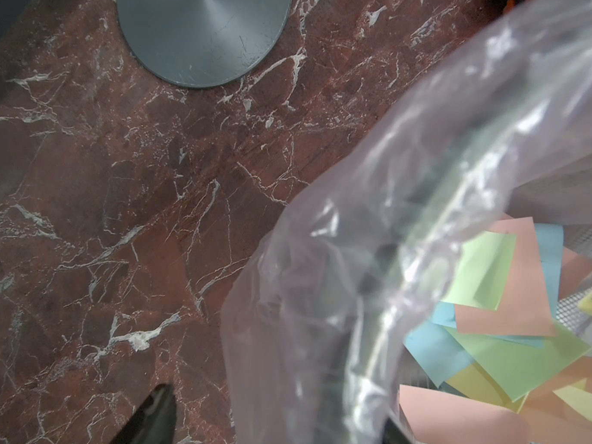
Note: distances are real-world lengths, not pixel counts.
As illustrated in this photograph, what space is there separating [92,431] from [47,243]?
8.40 inches

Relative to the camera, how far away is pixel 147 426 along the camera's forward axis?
6.8 cm

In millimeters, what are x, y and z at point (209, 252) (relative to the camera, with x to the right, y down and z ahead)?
(-100, 32, 318)

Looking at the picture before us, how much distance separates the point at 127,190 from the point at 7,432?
1.011 ft

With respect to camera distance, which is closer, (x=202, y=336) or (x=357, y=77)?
(x=202, y=336)

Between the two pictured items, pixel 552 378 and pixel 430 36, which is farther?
pixel 430 36

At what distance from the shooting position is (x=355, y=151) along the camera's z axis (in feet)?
0.21

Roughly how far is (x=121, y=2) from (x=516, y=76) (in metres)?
0.41

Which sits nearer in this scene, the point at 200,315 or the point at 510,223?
the point at 510,223

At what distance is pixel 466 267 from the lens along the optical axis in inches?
8.72

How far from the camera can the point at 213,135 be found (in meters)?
0.32

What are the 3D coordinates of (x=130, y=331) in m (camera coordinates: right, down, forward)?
(-0.191, 0.119, 0.309)

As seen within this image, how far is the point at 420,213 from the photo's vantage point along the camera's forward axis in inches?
2.13

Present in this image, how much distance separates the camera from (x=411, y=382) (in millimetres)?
249

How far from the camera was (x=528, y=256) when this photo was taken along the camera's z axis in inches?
8.51

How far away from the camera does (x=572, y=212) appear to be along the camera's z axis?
19.8 cm

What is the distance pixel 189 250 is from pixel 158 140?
4.95 inches

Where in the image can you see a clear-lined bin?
(337, 242)
